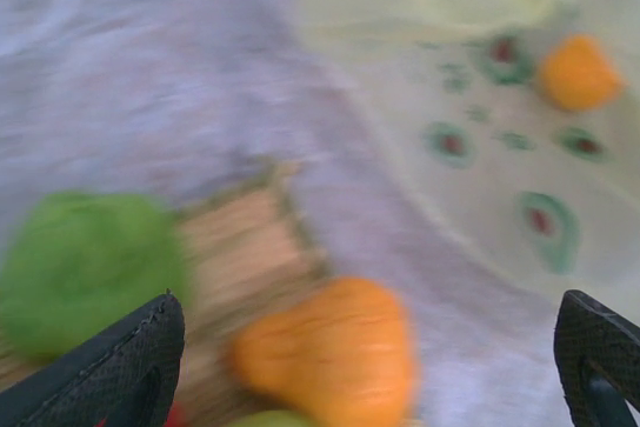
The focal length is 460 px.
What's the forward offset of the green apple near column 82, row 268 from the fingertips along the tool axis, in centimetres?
Approx. 5.4 cm
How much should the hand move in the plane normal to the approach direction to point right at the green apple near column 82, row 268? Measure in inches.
3.9 in left, 1.4 in down
